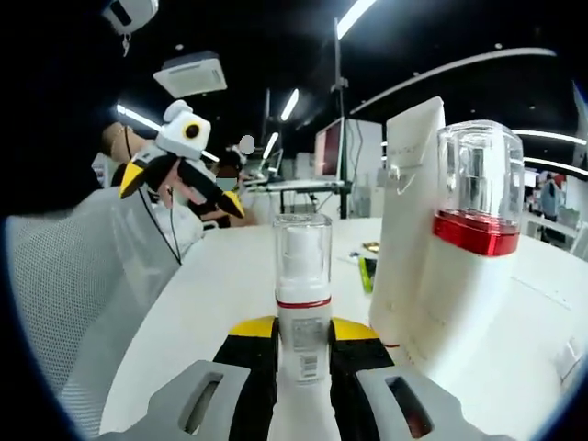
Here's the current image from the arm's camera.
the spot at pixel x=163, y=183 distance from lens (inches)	10.2
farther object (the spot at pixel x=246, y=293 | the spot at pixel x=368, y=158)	spot at pixel x=368, y=158
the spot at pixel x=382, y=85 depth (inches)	105.6
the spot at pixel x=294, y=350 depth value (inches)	3.6
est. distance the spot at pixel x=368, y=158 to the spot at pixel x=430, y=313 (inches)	195.4
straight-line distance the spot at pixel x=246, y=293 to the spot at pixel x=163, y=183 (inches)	9.1
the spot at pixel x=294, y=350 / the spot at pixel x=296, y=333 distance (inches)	0.5
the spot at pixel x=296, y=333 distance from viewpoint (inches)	3.6
